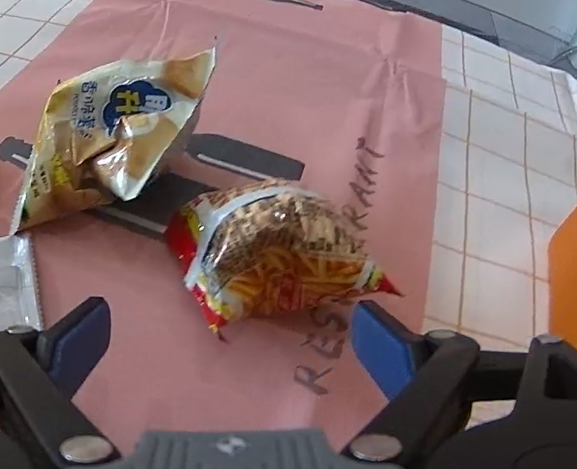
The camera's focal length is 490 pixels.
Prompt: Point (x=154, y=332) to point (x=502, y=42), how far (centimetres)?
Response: 147.9 cm.

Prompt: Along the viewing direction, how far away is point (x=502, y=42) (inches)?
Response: 52.7 in.

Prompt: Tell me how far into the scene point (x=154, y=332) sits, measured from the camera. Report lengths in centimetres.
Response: 21.4 cm.

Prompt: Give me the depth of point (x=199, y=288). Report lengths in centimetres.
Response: 20.5 cm.

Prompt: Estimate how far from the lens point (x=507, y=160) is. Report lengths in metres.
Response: 0.329 m.

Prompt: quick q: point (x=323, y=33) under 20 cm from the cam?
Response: No.

